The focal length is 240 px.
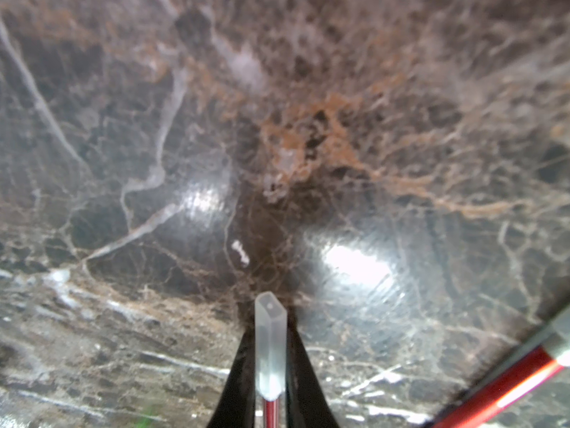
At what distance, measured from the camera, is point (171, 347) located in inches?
4.06

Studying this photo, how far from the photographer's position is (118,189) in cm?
6.9

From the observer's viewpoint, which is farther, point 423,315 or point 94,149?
point 423,315

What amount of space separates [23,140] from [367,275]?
11.0 cm

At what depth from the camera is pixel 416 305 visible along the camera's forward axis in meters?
0.087

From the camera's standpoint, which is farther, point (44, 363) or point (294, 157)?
point (44, 363)

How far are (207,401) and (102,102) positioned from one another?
5.20 inches

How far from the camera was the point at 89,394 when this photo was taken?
12.4 cm

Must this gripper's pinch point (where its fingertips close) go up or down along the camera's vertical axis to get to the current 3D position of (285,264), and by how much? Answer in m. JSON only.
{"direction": "up", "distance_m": 0.032}

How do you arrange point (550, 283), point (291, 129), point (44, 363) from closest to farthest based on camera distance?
point (291, 129), point (550, 283), point (44, 363)

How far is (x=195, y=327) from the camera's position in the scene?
0.316 ft

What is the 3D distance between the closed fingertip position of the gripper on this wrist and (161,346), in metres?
0.049

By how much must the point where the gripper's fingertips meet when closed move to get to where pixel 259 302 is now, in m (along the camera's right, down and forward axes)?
(-0.004, -0.018, -0.009)

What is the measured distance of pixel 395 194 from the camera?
0.223ft

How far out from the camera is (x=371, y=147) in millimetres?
62

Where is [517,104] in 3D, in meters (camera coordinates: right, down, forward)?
(0.053, -0.023, 0.058)

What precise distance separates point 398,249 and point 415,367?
58 millimetres

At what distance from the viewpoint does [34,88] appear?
0.057 m

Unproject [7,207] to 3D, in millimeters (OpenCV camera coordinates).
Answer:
(-92, -2, 73)

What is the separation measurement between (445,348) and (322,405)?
0.203ft

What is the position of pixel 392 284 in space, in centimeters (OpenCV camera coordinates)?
(3.5, 2.2, 8.3)

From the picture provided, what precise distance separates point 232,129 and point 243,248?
0.035 meters

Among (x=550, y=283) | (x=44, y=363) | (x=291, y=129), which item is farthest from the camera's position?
(x=44, y=363)

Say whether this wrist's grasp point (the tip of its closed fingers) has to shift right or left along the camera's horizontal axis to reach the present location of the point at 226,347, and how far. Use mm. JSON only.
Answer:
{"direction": "left", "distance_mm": 19}

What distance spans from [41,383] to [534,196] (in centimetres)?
22.1

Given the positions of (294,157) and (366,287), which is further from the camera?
(366,287)

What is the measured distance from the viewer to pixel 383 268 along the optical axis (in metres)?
0.080
